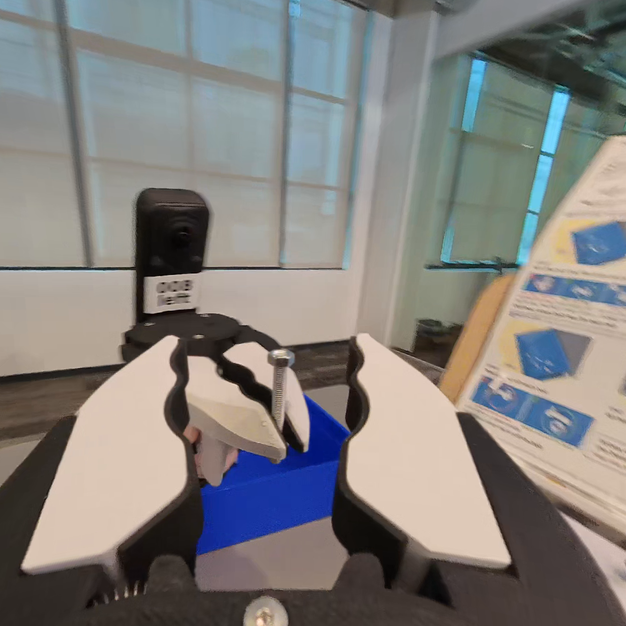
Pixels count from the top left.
(1) How much distance separates the camera from the spot at pixel (x=426, y=293)?
Solution: 4521 mm.
(2) Could you estimate how far the spot at pixel (x=196, y=28) is from the camera?
Solution: 2731 mm.
(3) Relative to the camera, is the instruction board near (x=601, y=345) nearer than the spot at pixel (x=408, y=546)? Reply YES or NO.
Solution: NO.
(4) Estimate the camera's range to the bin near (x=269, y=492).
Solution: 430 mm.
(5) Depth reading at the bolt near (x=279, y=389)?
Solution: 155 mm.
(6) What depth does the camera see the spot at pixel (x=428, y=127) at?
Solution: 3618 mm.
(7) The spot at pixel (x=221, y=449) — depth?
Solution: 171 mm.
(8) Which is closer to the camera if you compare the spot at pixel (x=29, y=48) and the spot at pixel (x=563, y=536)?
Solution: The spot at pixel (x=563, y=536).
